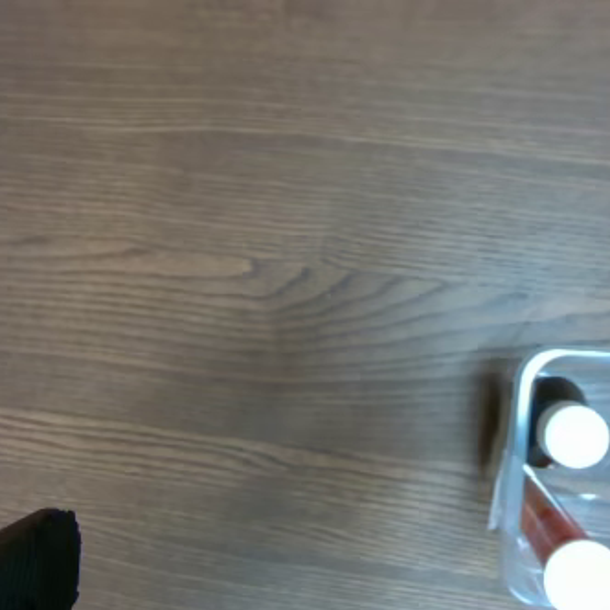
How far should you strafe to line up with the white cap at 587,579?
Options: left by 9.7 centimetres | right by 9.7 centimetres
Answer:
right by 9.7 centimetres
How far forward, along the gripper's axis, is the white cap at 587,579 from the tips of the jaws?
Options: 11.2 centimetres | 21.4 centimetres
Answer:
11.2 centimetres
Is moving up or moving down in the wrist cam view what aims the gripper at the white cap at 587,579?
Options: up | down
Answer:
down
